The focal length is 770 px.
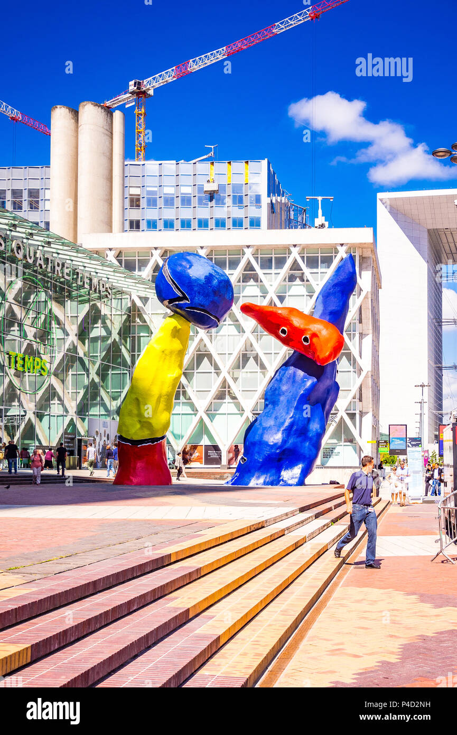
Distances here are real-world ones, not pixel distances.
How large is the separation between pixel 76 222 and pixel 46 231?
4594 cm

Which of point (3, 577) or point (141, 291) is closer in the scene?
point (3, 577)

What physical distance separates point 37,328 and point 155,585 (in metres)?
31.4

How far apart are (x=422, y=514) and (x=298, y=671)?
19.1m

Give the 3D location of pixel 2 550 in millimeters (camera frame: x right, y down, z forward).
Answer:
(-2433, 1969, 8273)

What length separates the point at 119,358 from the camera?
48.5 meters

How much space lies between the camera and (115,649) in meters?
5.24

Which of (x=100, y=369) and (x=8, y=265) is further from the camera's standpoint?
(x=100, y=369)

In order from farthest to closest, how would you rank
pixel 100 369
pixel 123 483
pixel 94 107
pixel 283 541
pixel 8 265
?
1. pixel 94 107
2. pixel 100 369
3. pixel 8 265
4. pixel 123 483
5. pixel 283 541

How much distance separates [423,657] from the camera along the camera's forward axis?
6285 mm

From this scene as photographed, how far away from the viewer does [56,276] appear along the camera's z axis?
38906mm

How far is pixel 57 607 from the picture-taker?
5766mm

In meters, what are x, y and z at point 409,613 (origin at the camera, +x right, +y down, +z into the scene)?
(1.90, 2.58, 8.06)

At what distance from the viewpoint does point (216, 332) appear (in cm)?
5416

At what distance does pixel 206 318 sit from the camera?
24.6 metres

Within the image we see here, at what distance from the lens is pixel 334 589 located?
9.85 metres

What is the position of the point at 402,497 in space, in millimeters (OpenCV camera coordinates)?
(6854, 5099, 30156)

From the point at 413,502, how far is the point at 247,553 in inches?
936

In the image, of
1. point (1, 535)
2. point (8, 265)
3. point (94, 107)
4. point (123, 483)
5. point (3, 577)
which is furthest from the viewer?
point (94, 107)

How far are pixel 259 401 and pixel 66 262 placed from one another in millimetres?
19243

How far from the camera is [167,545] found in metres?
9.03

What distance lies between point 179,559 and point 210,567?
357mm

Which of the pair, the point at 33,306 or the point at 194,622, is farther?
the point at 33,306
